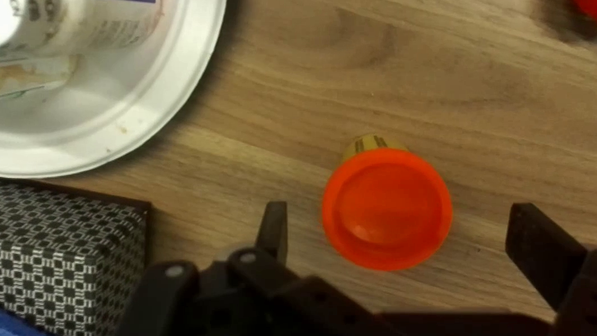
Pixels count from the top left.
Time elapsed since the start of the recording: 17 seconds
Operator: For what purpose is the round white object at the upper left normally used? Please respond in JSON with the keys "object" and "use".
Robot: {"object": "plate", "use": "holding or serving food"}
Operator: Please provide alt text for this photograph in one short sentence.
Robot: A black gripper is positioned over an orange-topped object on a wooden surface, near a white plate and a patterned box.
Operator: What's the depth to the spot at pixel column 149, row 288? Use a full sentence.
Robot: The camera's distance to the spot at pixel column 149, row 288 comes out to 103 mm.
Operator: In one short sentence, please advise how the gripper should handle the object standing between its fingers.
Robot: It should be gripped gently by its sides and kept upright while being lifted.
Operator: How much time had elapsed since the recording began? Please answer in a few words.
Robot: 17 seconds
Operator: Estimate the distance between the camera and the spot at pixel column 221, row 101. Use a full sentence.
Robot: In camera coordinates, the spot at pixel column 221, row 101 has a depth of 209 mm.
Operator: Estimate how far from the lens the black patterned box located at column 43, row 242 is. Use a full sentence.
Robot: The black patterned box located at column 43, row 242 lies at roughly 180 mm from the camera.
